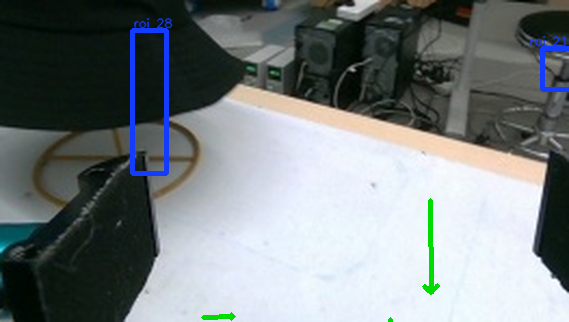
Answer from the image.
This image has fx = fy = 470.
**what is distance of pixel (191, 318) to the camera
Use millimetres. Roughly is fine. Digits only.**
321

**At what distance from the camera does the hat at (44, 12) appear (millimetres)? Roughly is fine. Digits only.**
309

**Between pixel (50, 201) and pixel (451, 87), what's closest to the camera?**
pixel (50, 201)

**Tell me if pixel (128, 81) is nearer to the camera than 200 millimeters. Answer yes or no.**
no

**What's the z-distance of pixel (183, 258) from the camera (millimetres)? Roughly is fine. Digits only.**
367

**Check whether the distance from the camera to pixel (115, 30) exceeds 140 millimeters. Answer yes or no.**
yes

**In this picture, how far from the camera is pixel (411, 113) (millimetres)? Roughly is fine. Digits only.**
1826

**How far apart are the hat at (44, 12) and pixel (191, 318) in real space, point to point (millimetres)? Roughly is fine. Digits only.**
226

